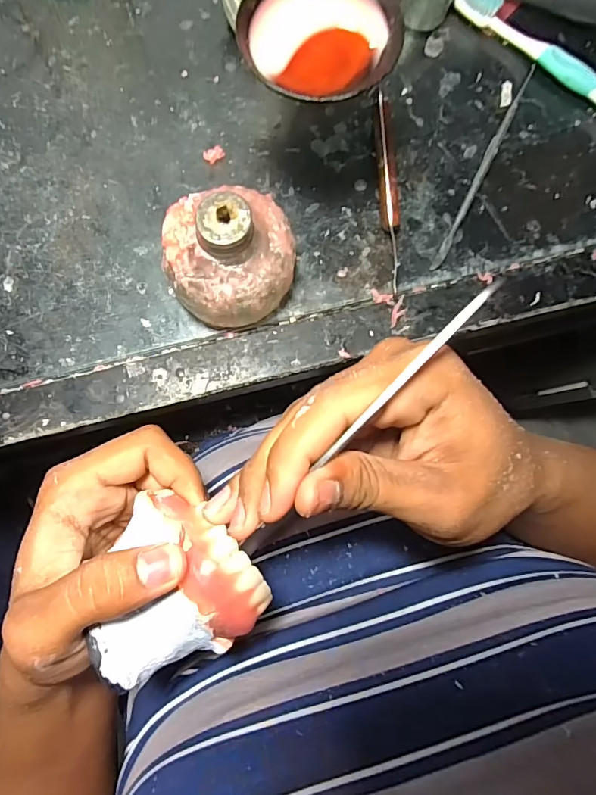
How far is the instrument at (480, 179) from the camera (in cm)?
29.8
